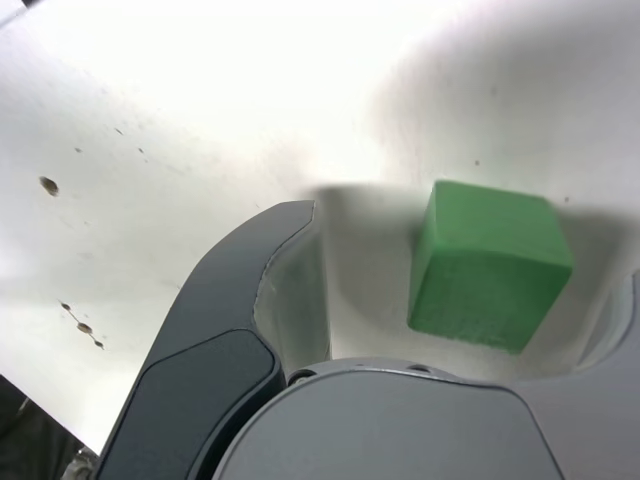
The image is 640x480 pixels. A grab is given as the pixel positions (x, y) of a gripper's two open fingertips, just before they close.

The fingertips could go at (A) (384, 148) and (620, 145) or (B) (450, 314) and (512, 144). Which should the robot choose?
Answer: B

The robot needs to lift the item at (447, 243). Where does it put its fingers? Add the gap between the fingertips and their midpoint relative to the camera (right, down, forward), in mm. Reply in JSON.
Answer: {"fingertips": [[378, 269], [598, 227]], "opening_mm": 77, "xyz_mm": [59, 4, 143]}

